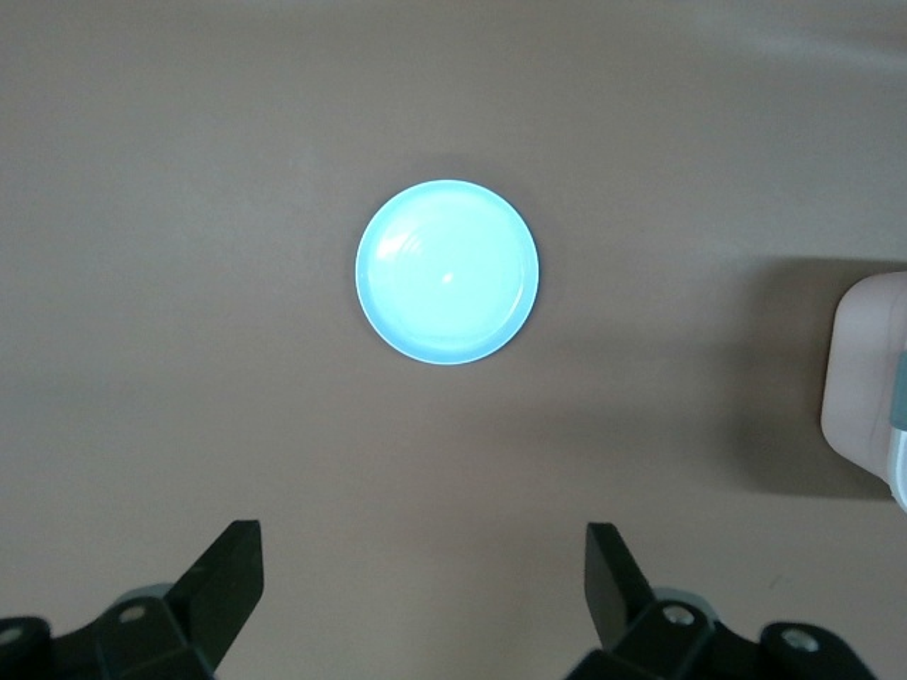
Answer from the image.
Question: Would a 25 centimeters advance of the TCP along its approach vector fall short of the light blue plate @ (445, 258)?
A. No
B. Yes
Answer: B. Yes

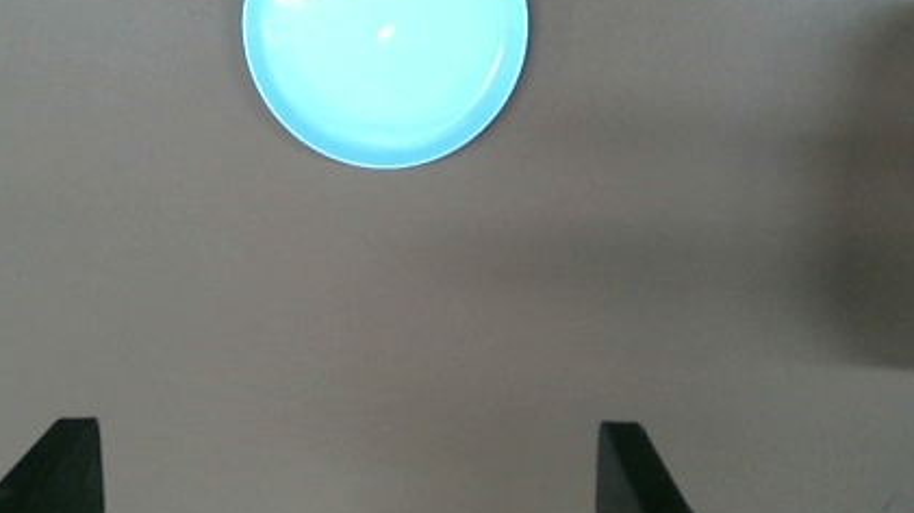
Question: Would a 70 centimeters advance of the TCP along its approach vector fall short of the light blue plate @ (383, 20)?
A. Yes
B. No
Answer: B. No

